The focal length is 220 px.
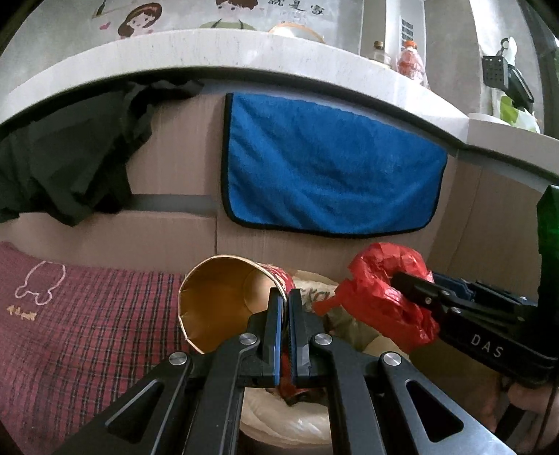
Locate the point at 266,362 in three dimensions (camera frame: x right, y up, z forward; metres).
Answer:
(-0.004, -0.044, 0.064)

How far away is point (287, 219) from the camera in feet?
0.944

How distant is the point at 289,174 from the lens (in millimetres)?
265

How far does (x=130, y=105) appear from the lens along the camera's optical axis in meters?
0.169

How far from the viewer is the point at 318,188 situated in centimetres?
28.2

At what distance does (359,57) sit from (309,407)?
1.271 ft

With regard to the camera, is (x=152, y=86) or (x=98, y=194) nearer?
(x=152, y=86)

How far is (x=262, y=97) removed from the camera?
230 mm

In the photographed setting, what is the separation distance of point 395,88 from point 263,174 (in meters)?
0.215

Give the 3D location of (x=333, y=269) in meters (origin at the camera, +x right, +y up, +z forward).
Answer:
(0.088, -0.068, 0.353)

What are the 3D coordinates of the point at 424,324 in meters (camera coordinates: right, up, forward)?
(0.108, -0.071, 0.129)

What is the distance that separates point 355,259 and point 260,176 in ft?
0.479

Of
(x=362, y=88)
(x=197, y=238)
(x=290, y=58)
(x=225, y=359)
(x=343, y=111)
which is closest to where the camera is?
(x=225, y=359)

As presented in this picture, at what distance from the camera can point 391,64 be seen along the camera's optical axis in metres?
0.477

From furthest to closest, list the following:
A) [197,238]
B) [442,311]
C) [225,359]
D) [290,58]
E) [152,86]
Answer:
[197,238] > [290,58] > [152,86] > [442,311] > [225,359]

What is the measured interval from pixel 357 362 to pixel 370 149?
0.276 m

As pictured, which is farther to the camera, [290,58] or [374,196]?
[374,196]

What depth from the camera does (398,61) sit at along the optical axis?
452 mm

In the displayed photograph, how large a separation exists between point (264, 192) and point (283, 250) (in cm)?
9.6

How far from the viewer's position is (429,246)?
383 mm

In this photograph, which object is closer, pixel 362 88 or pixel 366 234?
pixel 362 88

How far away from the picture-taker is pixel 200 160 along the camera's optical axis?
10.00 inches

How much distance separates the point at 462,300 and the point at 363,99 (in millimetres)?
259
